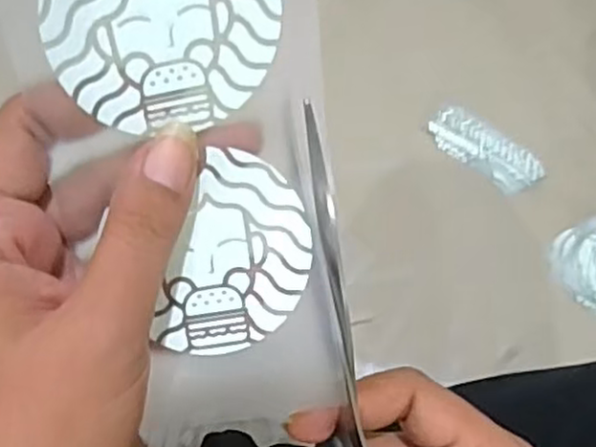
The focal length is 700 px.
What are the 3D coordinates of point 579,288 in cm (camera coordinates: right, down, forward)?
(24.5, 6.0, 66.6)

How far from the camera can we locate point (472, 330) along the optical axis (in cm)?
63.8

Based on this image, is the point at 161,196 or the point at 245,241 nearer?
the point at 161,196

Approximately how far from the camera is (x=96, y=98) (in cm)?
20.5

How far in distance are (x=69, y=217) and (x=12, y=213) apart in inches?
0.96

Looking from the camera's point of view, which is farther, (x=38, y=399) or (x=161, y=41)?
(x=161, y=41)

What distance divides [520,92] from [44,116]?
619mm

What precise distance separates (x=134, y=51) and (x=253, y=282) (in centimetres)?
8.1

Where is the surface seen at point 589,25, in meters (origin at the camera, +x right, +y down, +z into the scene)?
(0.300, -0.206, 0.812)

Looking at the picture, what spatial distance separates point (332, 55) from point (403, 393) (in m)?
0.490

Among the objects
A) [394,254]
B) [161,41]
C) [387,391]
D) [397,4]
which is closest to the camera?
[161,41]

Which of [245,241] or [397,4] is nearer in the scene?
[245,241]

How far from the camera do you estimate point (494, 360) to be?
24.91 inches

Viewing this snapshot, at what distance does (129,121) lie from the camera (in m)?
0.211

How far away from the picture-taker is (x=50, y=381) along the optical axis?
18.1 centimetres

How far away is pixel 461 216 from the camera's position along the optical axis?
671 millimetres

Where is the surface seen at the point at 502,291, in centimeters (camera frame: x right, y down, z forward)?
(17.8, 6.2, 65.5)

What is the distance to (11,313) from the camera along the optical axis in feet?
0.617

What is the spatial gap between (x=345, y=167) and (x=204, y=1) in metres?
0.472

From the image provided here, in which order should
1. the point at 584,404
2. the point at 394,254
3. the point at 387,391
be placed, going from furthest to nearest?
1. the point at 394,254
2. the point at 584,404
3. the point at 387,391

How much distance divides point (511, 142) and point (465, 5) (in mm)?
161

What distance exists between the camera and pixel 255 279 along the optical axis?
0.227 meters

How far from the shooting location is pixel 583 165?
2.379 ft
